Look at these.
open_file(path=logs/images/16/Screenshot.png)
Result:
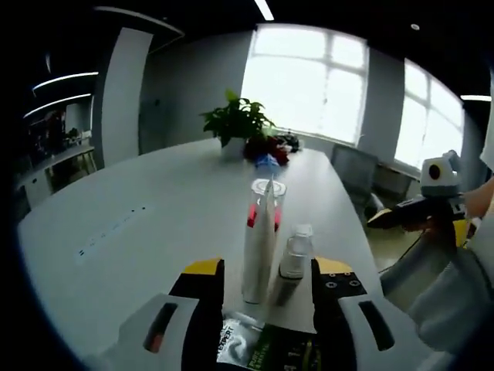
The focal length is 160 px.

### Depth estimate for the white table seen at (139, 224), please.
About 0.296 metres from the camera.

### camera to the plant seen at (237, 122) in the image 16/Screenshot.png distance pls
Maybe 0.782 metres.

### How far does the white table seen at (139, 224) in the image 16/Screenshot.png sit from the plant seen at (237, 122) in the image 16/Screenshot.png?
I'd say 0.667 metres.

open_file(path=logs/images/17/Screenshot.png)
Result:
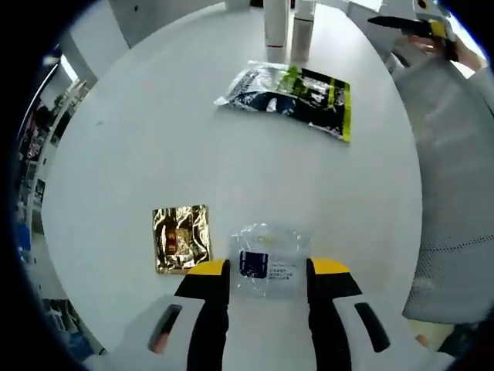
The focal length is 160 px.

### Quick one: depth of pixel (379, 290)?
Roughly 0.110 metres from the viewpoint.

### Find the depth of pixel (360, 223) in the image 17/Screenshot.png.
Its depth is about 0.131 metres.

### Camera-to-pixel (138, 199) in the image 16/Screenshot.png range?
Maybe 0.387 metres.

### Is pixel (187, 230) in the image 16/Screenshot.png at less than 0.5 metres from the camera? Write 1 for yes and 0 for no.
1

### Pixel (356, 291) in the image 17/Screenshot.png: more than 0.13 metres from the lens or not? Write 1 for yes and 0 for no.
0

